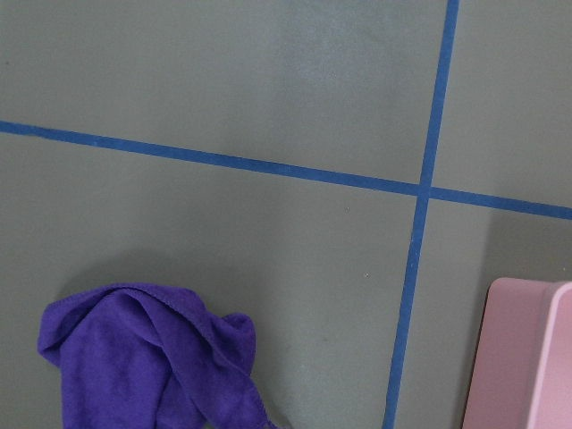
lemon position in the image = Not in the image.
